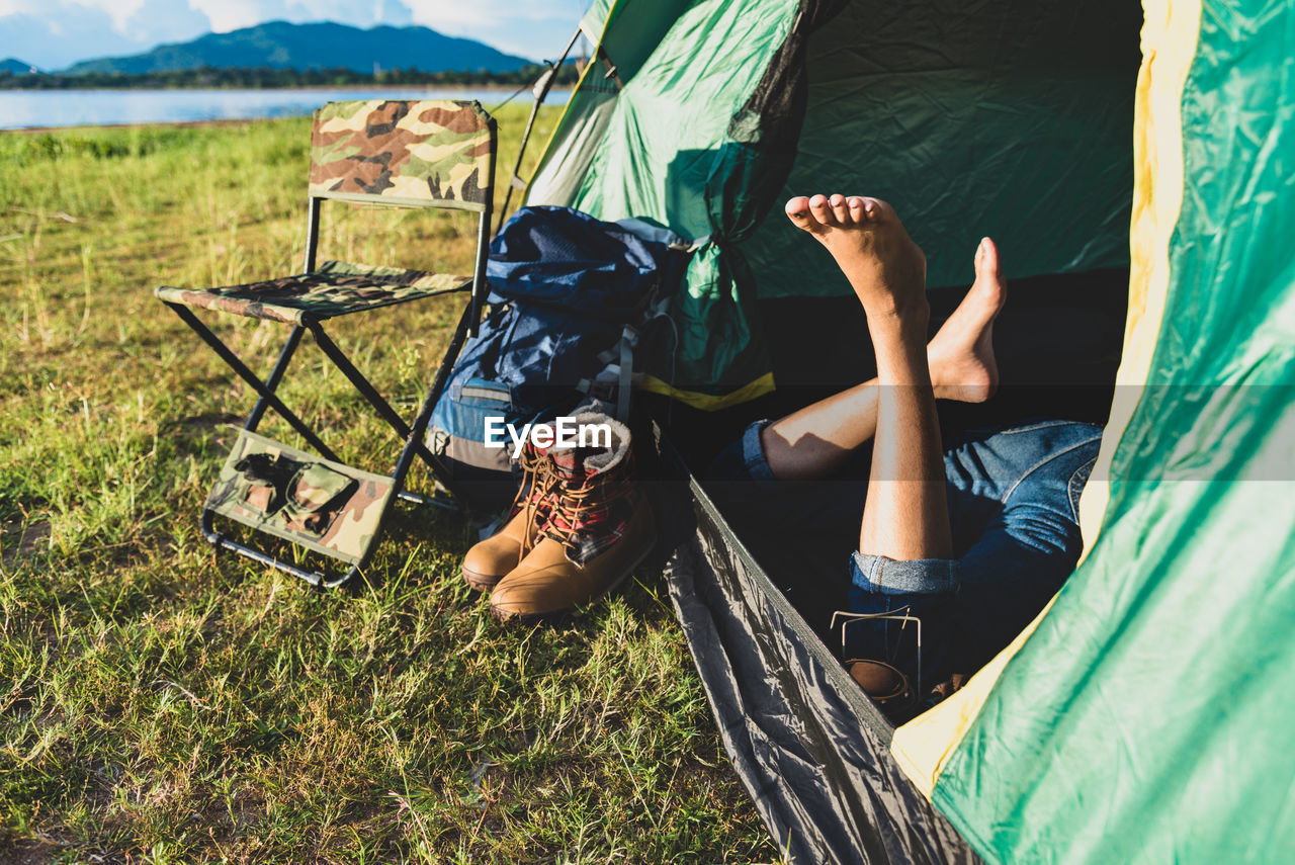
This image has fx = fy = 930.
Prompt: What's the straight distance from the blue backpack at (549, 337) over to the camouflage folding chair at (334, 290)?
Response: ~0.3 m

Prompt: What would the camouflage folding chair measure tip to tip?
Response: ~0.8 m

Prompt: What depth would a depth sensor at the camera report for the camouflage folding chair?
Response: ~1.4 m

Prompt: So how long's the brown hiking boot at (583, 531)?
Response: ~0.3 m

